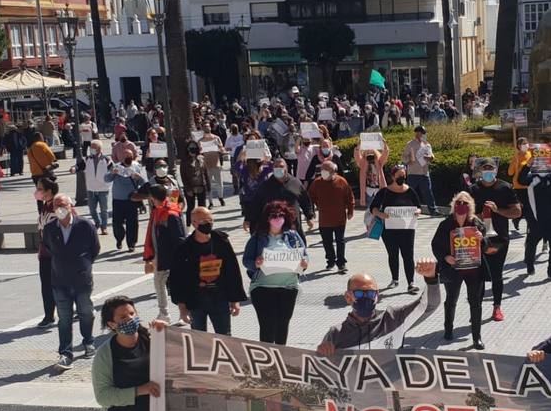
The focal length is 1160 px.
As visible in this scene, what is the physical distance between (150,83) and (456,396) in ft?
184

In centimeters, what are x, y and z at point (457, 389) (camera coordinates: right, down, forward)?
(93, 94, 587)

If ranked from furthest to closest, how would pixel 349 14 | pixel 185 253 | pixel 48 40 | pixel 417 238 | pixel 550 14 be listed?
1. pixel 48 40
2. pixel 349 14
3. pixel 550 14
4. pixel 417 238
5. pixel 185 253

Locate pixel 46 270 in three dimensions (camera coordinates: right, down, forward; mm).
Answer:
(-2364, 680, 12428)

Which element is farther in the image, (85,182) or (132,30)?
(132,30)

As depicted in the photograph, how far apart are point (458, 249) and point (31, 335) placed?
16.1 feet

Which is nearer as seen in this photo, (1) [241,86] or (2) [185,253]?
(2) [185,253]

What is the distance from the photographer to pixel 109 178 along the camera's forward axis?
18.5 m

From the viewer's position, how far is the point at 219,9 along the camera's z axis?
59802 mm

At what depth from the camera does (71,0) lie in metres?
73.3

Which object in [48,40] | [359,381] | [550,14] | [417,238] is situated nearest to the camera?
[359,381]

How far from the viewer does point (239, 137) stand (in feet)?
79.7

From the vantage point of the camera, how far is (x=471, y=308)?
34.9 ft

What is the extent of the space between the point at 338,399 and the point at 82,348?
618 centimetres

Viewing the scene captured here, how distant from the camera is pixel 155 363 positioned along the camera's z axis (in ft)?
21.3

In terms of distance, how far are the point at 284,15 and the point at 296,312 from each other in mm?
46655

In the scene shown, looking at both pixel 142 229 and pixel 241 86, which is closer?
pixel 142 229

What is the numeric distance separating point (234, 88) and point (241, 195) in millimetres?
42859

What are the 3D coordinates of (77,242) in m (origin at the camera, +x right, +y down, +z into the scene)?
(-1.83, 0.35, 11.10)

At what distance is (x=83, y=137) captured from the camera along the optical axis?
2939 centimetres

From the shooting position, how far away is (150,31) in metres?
63.5

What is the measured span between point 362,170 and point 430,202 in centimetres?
140

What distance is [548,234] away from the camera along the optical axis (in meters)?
13.2
